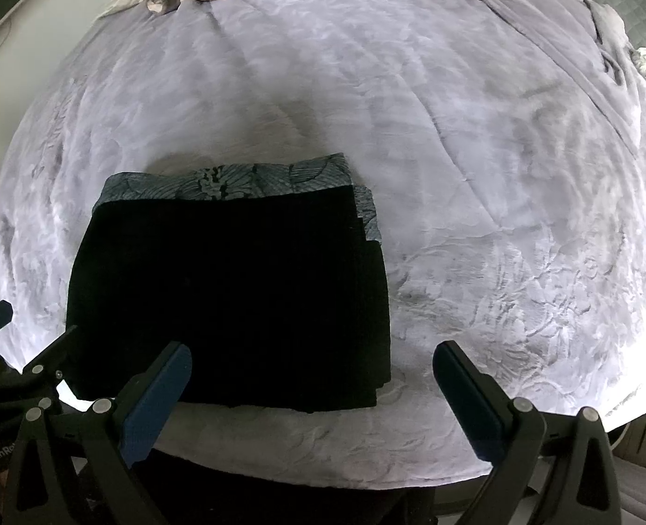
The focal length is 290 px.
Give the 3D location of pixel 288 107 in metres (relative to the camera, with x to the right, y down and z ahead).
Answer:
(-0.038, -0.176, 0.292)

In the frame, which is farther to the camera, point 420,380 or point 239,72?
point 239,72

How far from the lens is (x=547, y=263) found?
9.71 inches

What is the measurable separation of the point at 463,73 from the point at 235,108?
30.4cm

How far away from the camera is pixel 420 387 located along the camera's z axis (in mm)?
218

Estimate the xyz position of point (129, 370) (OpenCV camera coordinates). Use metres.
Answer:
(-0.180, 0.102, 0.211)

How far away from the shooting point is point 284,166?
22.6cm

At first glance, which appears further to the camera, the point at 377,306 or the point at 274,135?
the point at 274,135

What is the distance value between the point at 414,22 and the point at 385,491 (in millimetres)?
589

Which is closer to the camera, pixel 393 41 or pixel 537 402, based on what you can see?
pixel 537 402

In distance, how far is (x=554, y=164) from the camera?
0.881ft

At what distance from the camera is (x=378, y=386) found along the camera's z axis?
0.683 ft

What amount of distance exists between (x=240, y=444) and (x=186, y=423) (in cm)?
5.5

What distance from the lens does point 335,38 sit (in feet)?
1.007

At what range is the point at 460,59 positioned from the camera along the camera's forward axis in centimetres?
29.7

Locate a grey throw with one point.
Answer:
(551,13)

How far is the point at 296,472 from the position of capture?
204 millimetres

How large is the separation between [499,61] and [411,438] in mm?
505
